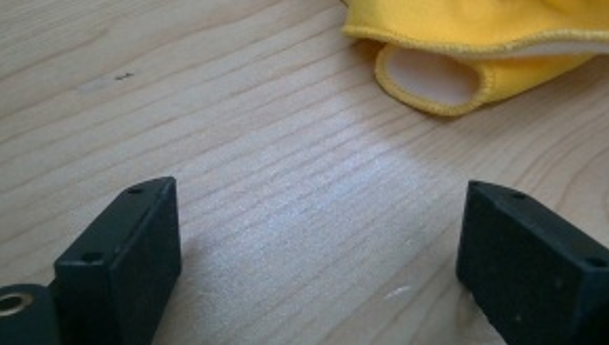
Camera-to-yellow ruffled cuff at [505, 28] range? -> About 12.4 centimetres.
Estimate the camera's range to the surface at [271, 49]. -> Roughly 14.1 centimetres.
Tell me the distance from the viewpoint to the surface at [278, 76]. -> Roughly 13.6 centimetres from the viewpoint.
